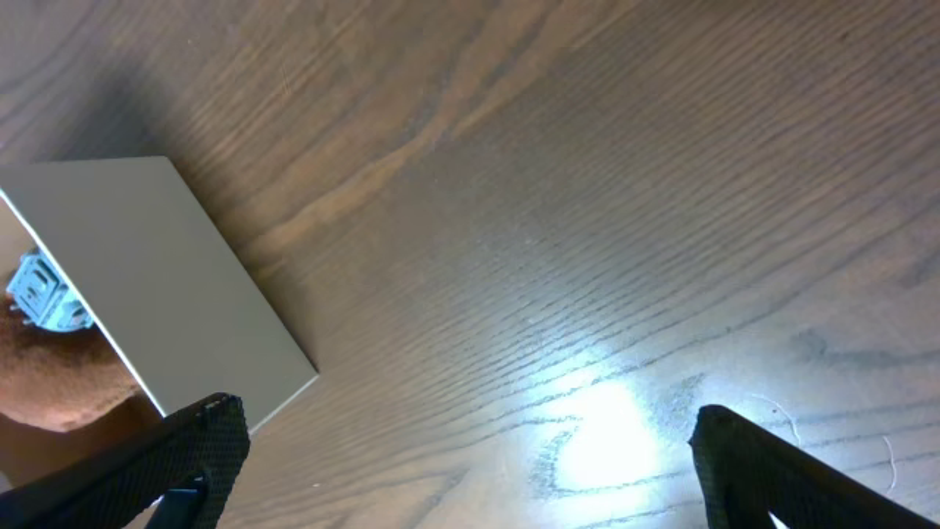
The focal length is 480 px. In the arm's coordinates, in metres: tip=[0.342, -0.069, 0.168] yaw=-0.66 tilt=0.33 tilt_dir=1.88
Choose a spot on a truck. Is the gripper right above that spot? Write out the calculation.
Truck: pixel (35, 294)
Going straight down, the gripper lands at: (555, 249)
Error right in the image: about -0.304 m
Error up in the image: about -0.035 m
Image right, in the arm's axes = (cos(yaw), sin(yaw)) = (cos(-0.66), sin(-0.66)) = (0.790, -0.613)
Image up, in the arm's axes = (-sin(yaw), cos(yaw)) = (0.613, 0.790)
Move = error right * image right + error up * image up = -0.304 * (0.790, -0.613) + (-0.035) * (0.613, 0.790) = (-0.262, 0.159) m
Goal = tip + move = (0.342, -0.069) + (-0.262, 0.159) = (0.080, 0.090) m
Distance to move = sqrt((-0.262)^2 + 0.159^2) = 0.306 m
Lined up (within 0.02 m)? 0.306 >= 0.02, so no
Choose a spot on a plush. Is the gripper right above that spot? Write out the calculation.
Plush: pixel (60, 397)
Going straight down, the gripper lands at: (555, 249)
Error right in the image: about -0.305 m
Error up in the image: about -0.105 m
Image right, in the arm's axes = (cos(yaw), sin(yaw)) = (cos(-0.66), sin(-0.66)) = (0.790, -0.613)
Image up, in the arm's axes = (-sin(yaw), cos(yaw)) = (0.613, 0.790)
Move = error right * image right + error up * image up = -0.305 * (0.790, -0.613) + (-0.105) * (0.613, 0.790) = (-0.305, 0.104) m
Goal = tip + move = (0.342, -0.069) + (-0.305, 0.104) = (0.037, 0.035) m
Distance to move = sqrt((-0.305)^2 + 0.104^2) = 0.322 m
Lined up (within 0.02 m)? 0.322 >= 0.02, so no
